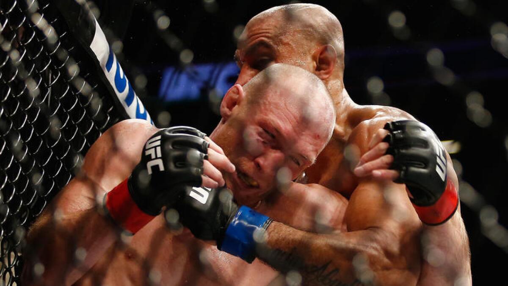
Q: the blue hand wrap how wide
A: about 0.05 m
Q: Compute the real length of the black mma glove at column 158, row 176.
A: about 0.19 m
